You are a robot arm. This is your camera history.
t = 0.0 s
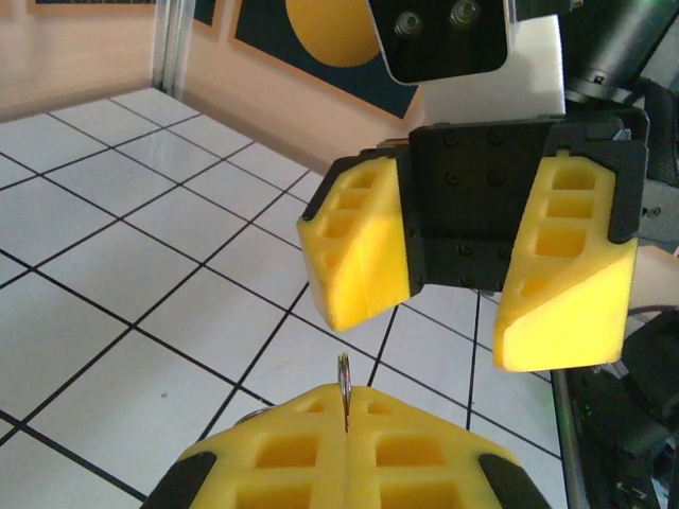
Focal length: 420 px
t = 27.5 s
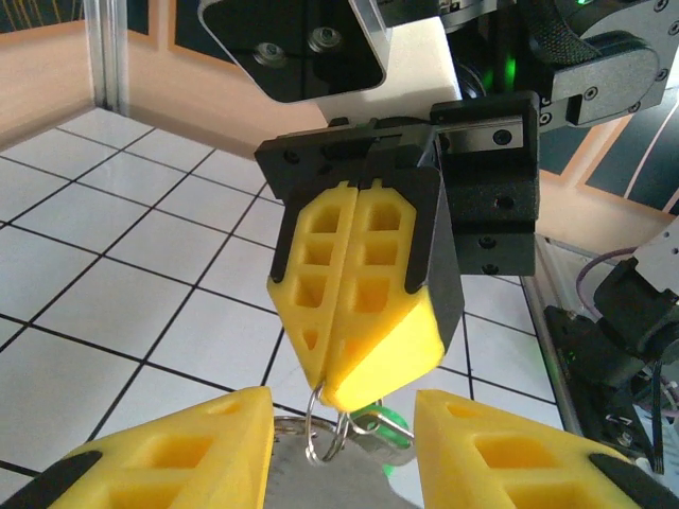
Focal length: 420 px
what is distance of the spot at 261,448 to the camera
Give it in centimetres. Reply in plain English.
Estimated at 8 centimetres.

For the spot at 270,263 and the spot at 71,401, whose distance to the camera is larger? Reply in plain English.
the spot at 270,263

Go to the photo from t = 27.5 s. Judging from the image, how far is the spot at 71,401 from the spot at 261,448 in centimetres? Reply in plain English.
roughly 30 centimetres

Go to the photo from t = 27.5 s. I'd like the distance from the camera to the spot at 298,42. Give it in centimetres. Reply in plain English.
Roughly 11 centimetres from the viewpoint.

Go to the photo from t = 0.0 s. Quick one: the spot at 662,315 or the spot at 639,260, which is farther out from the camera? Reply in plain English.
The spot at 639,260.

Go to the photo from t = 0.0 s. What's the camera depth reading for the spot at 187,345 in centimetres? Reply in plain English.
Its depth is about 35 centimetres.

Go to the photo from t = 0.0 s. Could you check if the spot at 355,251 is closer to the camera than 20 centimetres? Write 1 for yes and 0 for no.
1

